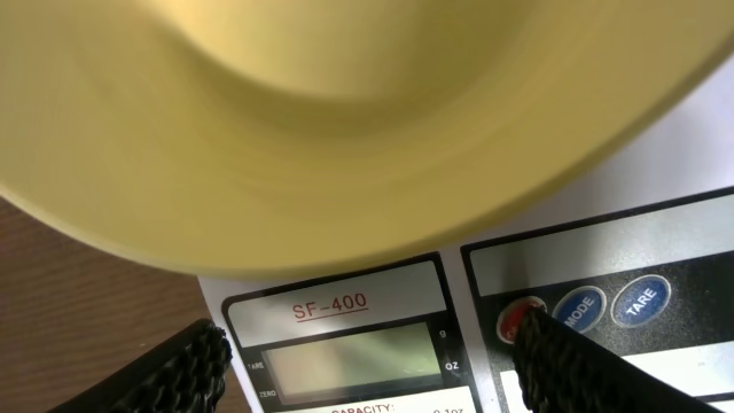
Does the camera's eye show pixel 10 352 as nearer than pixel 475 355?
No

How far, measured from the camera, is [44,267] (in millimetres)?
153

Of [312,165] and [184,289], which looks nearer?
[312,165]

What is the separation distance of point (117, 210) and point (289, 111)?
0.046 meters

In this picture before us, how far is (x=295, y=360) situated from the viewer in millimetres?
114

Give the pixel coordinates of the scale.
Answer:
(343, 280)

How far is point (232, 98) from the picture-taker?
8.4 centimetres

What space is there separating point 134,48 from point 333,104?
0.042m

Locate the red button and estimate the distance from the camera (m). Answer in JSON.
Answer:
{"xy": [514, 320], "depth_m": 0.100}

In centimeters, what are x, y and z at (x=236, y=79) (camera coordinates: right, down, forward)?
(-3.1, -3.0, 8.7)

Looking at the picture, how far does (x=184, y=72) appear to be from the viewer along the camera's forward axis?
0.082 m

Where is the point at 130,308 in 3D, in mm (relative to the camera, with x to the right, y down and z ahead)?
(-96, 40, 147)

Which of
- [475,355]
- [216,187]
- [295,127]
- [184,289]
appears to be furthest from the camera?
[184,289]

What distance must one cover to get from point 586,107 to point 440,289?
7.1 centimetres

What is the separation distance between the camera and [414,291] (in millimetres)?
102

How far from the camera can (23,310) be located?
0.517ft

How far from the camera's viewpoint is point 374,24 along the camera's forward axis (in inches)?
3.30

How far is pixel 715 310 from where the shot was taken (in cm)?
9.1

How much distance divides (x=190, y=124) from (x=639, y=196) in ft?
0.336
